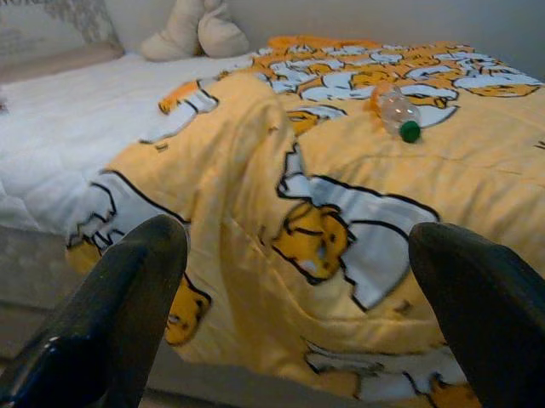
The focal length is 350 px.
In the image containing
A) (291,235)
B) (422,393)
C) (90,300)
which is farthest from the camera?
(422,393)

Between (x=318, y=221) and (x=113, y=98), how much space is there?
2.578 feet

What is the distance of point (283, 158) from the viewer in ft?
1.536

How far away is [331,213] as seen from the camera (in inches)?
18.13

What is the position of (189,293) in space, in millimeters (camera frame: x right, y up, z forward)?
(-118, -131, 486)

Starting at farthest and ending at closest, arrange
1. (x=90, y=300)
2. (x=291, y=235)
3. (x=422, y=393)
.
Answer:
(x=422, y=393)
(x=291, y=235)
(x=90, y=300)

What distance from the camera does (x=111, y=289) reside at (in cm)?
6.3

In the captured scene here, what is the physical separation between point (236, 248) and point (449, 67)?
0.810 m

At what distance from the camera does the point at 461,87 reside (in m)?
0.748

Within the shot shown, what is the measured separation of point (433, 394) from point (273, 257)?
1.072ft

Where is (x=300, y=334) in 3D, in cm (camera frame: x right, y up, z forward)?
(3.9, -19.7, 50.9)

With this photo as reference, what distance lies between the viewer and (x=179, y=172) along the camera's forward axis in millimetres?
512

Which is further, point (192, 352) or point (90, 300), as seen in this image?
point (192, 352)

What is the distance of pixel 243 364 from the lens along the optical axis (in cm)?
54.2

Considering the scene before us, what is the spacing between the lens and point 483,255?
0.074m

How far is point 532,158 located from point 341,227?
275 mm

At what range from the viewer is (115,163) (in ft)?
1.854

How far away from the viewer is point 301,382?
578 millimetres

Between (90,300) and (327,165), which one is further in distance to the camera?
(327,165)

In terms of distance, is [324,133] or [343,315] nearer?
[343,315]

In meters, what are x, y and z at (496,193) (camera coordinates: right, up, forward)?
(0.278, 0.009, 0.430)

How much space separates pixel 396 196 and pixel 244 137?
0.223 m

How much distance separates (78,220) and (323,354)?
43.2 cm
